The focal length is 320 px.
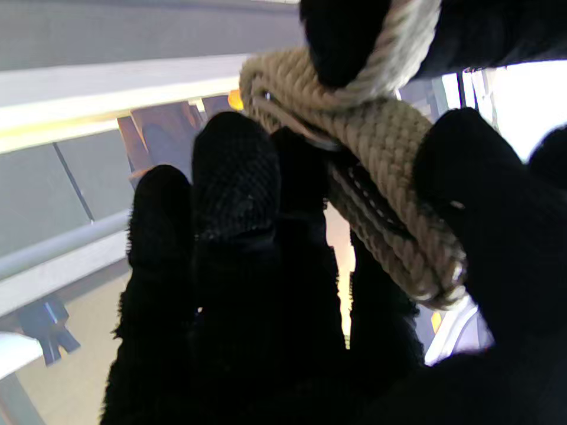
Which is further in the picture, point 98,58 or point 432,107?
point 432,107

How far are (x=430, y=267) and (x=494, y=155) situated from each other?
0.036 m

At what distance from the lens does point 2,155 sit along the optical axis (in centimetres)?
29.2

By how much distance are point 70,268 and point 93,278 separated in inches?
0.87

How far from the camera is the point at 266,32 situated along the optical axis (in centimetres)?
54.2

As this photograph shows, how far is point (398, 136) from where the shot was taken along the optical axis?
0.299ft

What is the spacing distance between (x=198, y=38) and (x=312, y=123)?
1.369 feet

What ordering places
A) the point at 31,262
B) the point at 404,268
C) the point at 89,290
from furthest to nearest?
the point at 89,290 → the point at 31,262 → the point at 404,268

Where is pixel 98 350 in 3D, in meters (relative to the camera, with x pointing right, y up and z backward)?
(-0.182, -0.136, -0.321)

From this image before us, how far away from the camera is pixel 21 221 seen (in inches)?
11.63

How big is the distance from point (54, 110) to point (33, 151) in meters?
0.046

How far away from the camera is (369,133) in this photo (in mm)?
93

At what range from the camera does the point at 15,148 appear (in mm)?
298

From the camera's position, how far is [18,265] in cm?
29.0

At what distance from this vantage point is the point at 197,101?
427 mm

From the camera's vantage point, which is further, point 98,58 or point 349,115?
point 98,58

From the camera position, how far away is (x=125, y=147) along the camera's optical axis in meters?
0.360

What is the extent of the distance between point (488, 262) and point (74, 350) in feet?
1.193

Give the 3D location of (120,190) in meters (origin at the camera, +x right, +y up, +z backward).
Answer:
(-0.175, 0.024, -0.352)

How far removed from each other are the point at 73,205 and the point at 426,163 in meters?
0.343

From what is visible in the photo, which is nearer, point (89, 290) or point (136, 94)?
point (89, 290)

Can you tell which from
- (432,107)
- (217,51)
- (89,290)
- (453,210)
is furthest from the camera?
(432,107)

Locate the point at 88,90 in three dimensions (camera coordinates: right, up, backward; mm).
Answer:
(-205, 129, -344)
